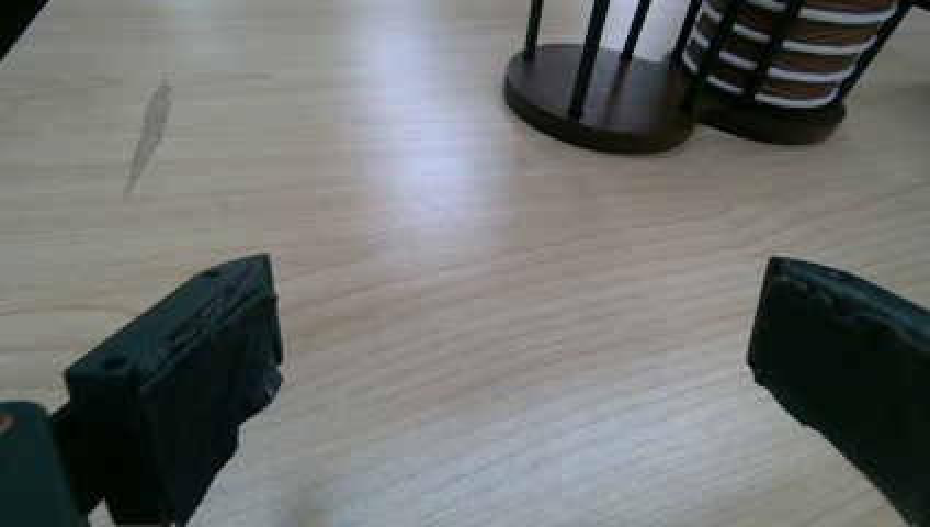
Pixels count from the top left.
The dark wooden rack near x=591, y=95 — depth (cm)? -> 25.3
